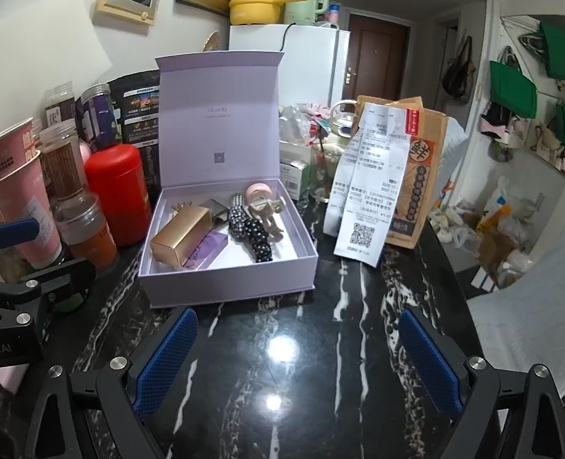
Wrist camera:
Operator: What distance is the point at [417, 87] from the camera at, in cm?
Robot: 275.3 centimeters.
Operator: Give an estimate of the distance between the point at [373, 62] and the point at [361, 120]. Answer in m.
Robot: 3.763 meters.
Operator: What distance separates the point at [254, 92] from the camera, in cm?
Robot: 42.9 centimeters.
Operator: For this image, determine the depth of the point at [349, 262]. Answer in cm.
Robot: 39.2 centimeters.
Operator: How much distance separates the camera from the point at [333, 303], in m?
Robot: 0.326 meters.
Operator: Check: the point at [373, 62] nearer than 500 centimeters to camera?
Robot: Yes.
